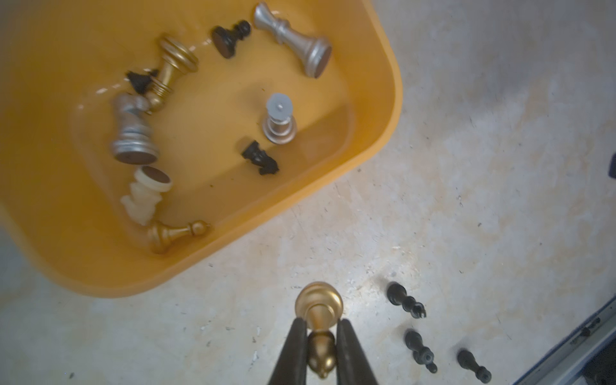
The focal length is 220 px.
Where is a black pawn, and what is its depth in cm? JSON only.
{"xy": [225, 38], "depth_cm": 17.4}
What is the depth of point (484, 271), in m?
0.232
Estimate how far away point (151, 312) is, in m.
0.181
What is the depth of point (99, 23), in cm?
14.0
